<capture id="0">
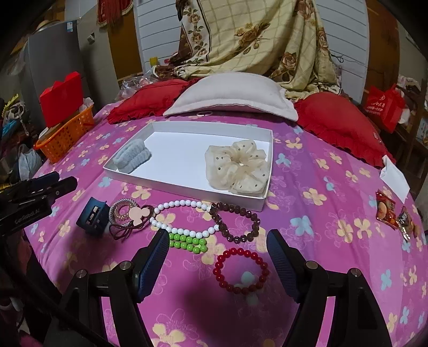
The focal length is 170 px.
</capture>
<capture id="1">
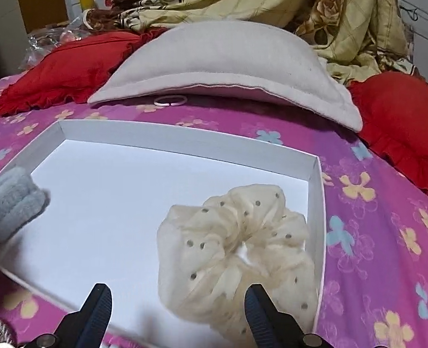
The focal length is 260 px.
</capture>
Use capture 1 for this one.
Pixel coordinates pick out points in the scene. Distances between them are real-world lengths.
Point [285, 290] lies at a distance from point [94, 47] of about 54.7 centimeters.
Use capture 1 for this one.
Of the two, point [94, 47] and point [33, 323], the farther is point [94, 47].
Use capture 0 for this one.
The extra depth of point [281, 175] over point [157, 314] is 14.0 centimeters.
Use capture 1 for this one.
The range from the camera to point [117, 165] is 28.1 centimeters.
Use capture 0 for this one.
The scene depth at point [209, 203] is 26.1 centimeters.
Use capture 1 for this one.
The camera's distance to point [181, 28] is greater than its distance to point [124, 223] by 22.4 centimeters.
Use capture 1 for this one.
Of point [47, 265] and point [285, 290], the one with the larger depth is point [47, 265].
